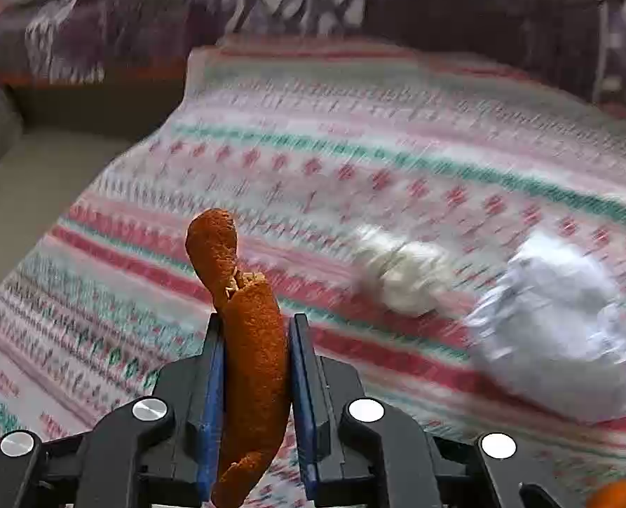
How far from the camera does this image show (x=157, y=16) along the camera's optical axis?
566mm

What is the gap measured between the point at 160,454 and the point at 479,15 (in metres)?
0.470

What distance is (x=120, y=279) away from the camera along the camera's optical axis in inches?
12.31

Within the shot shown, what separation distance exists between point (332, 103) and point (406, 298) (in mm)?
230

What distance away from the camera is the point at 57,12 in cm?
71.4

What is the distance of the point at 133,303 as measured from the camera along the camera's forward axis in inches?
11.66

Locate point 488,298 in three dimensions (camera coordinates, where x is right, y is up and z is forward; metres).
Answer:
(0.096, -0.025, 0.222)

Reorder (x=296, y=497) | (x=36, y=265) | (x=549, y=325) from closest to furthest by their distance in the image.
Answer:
(x=549, y=325) → (x=296, y=497) → (x=36, y=265)

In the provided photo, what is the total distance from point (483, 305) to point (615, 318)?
0.075 meters

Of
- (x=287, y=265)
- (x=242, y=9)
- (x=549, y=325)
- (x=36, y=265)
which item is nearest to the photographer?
(x=549, y=325)

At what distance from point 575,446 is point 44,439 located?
330 millimetres

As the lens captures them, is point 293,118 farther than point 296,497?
Yes

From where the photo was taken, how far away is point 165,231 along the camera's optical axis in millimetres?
335

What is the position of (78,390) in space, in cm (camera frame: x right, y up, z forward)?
(-15.9, -9.8, 25.8)

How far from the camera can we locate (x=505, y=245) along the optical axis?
0.272 meters

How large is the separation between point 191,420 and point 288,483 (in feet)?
0.544

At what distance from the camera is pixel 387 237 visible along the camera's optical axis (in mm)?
258

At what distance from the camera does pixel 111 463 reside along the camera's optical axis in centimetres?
5.8

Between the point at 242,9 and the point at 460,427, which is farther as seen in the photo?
the point at 242,9

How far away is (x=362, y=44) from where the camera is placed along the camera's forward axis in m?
0.446

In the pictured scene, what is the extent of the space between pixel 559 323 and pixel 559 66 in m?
0.321

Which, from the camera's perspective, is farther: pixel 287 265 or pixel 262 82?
pixel 262 82

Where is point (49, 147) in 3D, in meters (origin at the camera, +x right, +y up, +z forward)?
(-0.722, 0.288, 1.008)
